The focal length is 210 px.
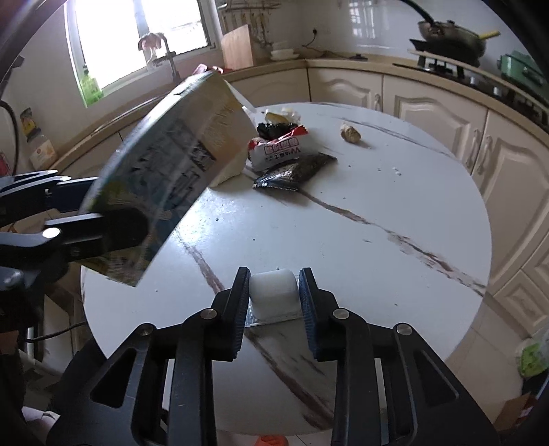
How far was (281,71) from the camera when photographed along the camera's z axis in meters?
0.786

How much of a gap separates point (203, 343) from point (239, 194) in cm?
17.6

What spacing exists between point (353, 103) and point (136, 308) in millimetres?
980

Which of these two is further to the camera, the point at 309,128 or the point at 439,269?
the point at 309,128

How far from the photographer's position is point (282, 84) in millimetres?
829

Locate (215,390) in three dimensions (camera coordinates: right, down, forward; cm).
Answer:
(-3.4, 10.0, 9.1)

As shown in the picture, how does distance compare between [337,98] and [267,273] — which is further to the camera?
[337,98]

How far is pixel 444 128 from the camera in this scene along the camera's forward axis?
0.499 m

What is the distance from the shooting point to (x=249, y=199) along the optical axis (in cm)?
21.1

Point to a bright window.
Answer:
(138, 37)

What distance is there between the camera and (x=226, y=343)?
0.212ft

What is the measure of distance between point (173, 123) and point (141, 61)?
59.66 inches

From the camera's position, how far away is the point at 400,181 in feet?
0.645

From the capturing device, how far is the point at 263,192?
216 mm

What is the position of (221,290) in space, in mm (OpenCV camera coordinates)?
(-38, 50, 143)

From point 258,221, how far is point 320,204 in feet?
0.190

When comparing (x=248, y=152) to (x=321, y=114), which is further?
(x=321, y=114)

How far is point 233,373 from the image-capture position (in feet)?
0.325
